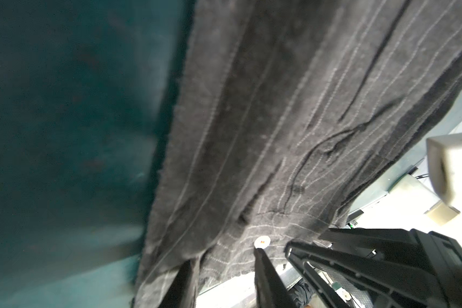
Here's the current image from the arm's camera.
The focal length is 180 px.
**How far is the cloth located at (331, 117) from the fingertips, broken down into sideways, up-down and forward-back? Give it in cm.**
right: 4.4 cm, up: 6.8 cm, forward: 1.3 cm

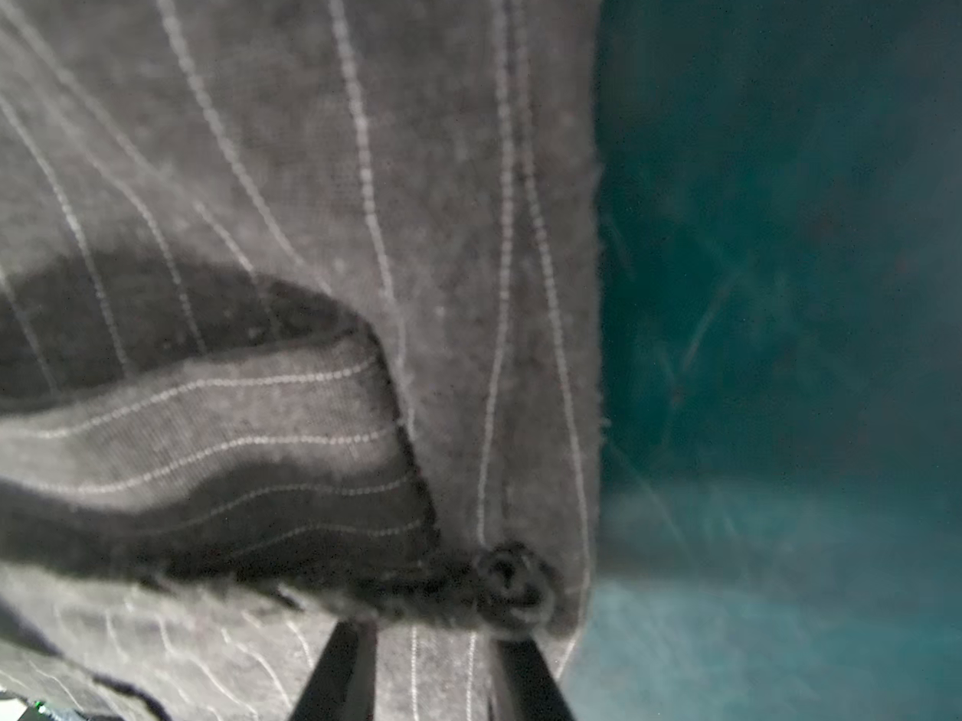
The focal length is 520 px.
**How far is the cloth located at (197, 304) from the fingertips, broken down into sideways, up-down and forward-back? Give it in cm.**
left: 3.0 cm, up: 5.7 cm, forward: 0.7 cm

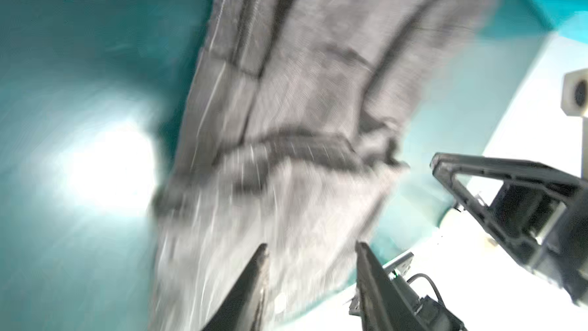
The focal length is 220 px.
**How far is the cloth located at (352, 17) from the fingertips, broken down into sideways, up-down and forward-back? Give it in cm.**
right: 2.5 cm, up: 8.7 cm, forward: 8.7 cm

